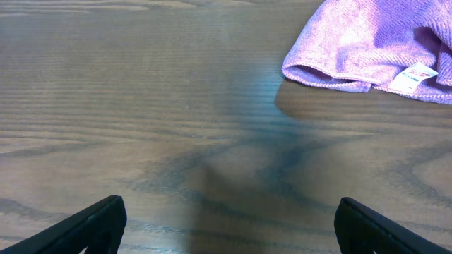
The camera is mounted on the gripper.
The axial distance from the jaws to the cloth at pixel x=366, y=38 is 17.7 centimetres.
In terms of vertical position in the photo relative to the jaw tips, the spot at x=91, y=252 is further down.
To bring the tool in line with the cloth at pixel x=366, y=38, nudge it right.
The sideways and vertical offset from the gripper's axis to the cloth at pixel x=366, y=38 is 14.1 centimetres to the right and 5.2 centimetres up.
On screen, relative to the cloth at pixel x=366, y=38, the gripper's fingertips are lower.
